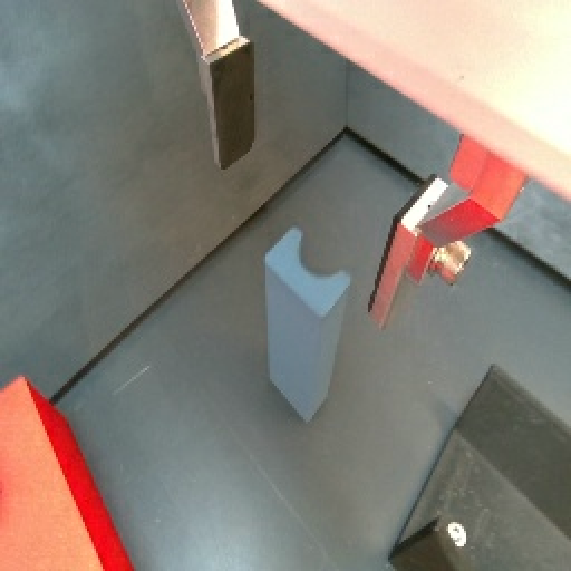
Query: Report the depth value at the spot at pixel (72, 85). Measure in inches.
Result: 9.4 in.
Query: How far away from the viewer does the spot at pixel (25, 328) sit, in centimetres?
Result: 22.9 cm.
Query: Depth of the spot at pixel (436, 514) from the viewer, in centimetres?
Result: 20.7 cm.
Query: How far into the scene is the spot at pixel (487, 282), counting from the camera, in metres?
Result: 0.293 m.
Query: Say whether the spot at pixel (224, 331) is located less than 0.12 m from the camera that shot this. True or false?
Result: False.
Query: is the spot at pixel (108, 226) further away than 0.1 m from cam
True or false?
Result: True.
